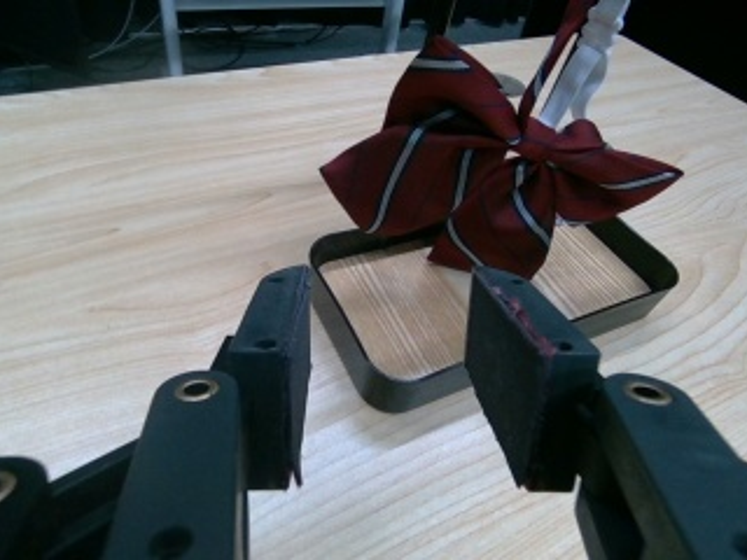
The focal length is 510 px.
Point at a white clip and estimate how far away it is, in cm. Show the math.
Position in the image: (582, 59)
Opposite edges: (572, 55), (606, 71)
Apparent size = √((606 - 572)² + (71 - 55)²) = 38 px
Physical size ≈ 1.7 cm
Distance = focal length · physical size / apparent size = 510 · 1.7 / 38 = 22.8 cm
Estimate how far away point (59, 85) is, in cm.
153.2
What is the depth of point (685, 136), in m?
0.461
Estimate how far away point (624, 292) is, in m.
0.303
